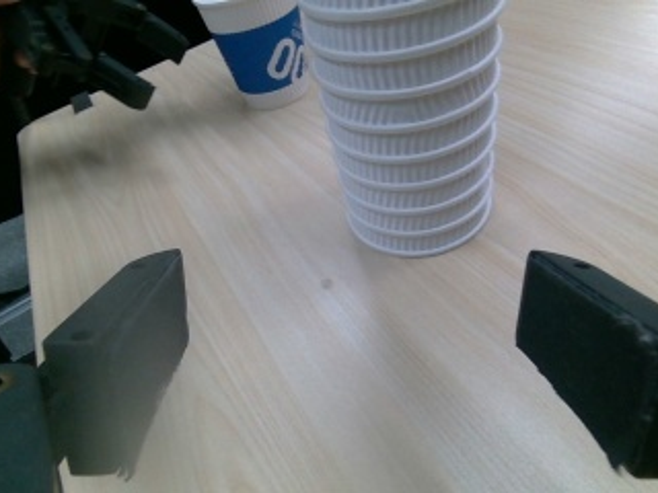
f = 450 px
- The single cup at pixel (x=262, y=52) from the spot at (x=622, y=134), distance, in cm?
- 24.4 cm
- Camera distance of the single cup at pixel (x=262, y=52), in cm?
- 33.3 cm
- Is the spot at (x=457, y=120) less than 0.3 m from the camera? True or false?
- true
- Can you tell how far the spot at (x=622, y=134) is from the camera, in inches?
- 10.3 in
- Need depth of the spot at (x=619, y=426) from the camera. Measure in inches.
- 2.9 in
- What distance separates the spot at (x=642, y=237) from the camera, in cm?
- 21.2 cm
